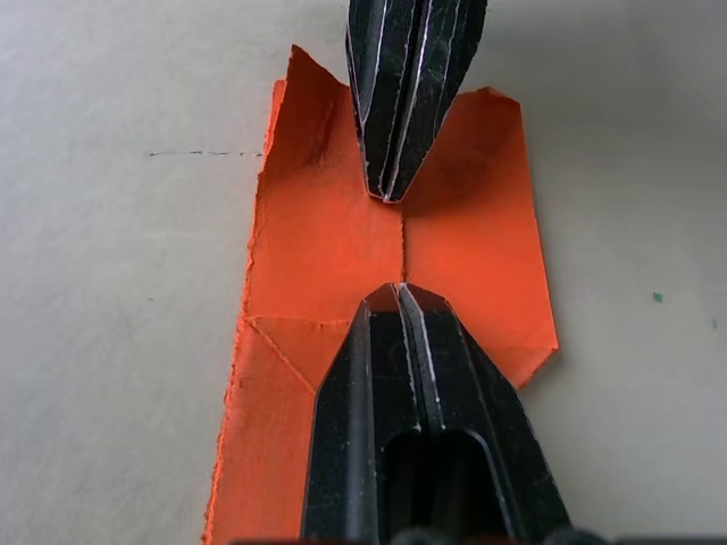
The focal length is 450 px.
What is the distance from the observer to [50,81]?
12.5cm

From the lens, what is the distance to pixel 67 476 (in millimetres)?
83

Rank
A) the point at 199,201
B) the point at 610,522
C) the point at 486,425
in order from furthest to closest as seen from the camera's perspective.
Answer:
the point at 199,201 > the point at 610,522 > the point at 486,425

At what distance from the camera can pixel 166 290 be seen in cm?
10.1

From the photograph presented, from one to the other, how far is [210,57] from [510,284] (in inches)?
4.34

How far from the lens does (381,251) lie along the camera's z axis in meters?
0.109

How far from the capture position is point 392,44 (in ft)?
0.319

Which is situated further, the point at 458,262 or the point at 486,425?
the point at 458,262

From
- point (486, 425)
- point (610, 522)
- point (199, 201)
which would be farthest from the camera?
point (199, 201)

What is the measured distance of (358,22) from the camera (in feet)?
0.334

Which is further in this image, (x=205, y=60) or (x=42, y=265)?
(x=205, y=60)

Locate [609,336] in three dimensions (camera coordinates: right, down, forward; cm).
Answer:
(5.9, 1.6, 10.6)

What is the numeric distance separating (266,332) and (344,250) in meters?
0.027

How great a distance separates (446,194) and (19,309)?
10.4cm

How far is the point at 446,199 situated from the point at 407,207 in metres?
0.011

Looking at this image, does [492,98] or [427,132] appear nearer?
[427,132]

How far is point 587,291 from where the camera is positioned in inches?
4.38

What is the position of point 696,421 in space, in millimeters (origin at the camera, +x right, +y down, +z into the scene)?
(75, 34, 100)

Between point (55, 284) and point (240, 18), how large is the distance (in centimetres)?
10.0

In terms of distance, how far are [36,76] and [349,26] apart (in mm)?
92

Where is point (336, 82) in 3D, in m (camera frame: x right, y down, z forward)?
(-0.008, -0.054, 0.128)

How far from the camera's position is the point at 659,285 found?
11.5cm

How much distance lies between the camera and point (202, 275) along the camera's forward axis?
4.07 inches
